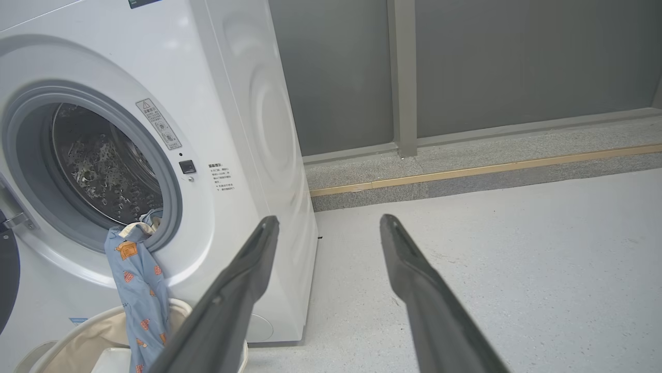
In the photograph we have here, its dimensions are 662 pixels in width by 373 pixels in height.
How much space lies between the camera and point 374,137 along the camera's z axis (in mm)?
1261

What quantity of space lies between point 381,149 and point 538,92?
785 millimetres

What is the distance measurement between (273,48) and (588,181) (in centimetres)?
130.2

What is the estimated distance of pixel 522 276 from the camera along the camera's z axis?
671 mm

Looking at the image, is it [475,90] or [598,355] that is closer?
[598,355]

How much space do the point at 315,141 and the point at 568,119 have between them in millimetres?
1245

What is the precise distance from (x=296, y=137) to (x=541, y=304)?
0.770 metres

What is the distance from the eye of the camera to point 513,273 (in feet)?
2.244

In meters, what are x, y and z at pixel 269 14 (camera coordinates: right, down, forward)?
(-0.142, -0.409, 0.602)

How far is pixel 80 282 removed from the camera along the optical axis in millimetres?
540

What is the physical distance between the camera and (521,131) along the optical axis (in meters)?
1.227

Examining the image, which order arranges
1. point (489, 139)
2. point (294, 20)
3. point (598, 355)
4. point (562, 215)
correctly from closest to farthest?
point (598, 355), point (562, 215), point (294, 20), point (489, 139)

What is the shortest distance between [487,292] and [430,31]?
1.026 metres

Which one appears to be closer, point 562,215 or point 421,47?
point 562,215

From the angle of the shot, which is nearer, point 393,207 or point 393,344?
point 393,344

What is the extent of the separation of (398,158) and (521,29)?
0.753 m

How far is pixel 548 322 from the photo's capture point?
1.800 ft

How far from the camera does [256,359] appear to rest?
59.0cm

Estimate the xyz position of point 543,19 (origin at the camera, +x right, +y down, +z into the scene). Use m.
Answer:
(0.921, -0.707, 1.035)

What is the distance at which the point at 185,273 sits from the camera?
0.513 metres

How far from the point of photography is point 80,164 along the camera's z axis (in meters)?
0.531

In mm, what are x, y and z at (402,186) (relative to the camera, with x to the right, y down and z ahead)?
(317, 4, 1089)

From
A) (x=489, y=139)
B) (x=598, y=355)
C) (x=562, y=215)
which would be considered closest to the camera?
(x=598, y=355)
